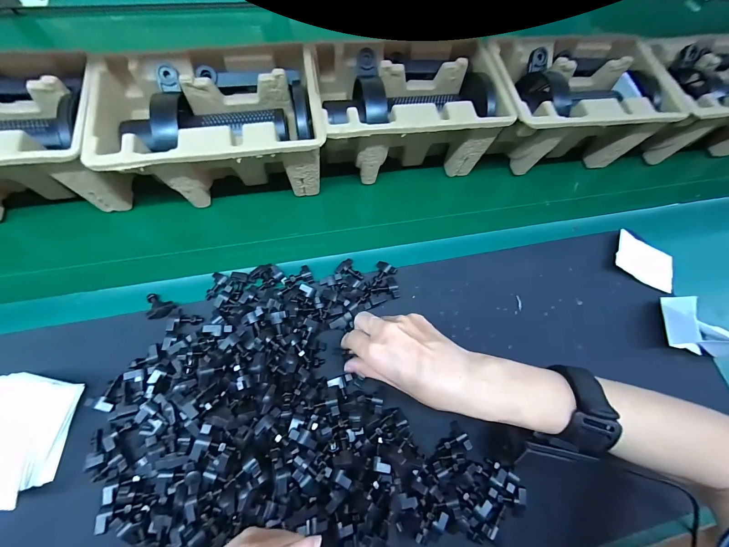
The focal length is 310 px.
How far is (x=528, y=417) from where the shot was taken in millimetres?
227

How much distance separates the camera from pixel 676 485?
11.37 inches

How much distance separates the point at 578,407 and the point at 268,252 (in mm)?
457

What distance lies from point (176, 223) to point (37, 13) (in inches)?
18.50

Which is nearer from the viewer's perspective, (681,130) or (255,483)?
(255,483)

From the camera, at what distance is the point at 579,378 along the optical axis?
237 millimetres

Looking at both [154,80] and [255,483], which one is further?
[154,80]

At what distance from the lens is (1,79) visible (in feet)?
1.063

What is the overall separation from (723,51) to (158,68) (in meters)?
0.753

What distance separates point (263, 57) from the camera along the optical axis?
0.350 meters

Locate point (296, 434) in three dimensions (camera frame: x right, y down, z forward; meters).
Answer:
(-0.059, 0.139, 0.267)

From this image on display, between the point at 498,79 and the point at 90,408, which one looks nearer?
the point at 90,408

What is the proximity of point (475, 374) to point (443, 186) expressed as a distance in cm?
30.3

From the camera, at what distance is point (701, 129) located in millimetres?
423

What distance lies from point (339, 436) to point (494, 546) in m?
0.168

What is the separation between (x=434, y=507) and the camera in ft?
0.910

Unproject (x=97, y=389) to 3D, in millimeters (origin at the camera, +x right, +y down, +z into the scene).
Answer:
(-255, 111, 293)

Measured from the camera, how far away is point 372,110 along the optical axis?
34.6cm

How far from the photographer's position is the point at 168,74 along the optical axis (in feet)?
1.089

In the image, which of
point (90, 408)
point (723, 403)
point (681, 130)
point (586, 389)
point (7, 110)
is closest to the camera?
point (586, 389)

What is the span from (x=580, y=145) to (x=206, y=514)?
63.2 centimetres

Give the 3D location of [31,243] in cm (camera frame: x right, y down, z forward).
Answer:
(-41.3, -3.8, 38.0)

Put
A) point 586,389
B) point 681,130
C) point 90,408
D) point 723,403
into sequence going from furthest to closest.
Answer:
point 681,130 → point 723,403 → point 90,408 → point 586,389
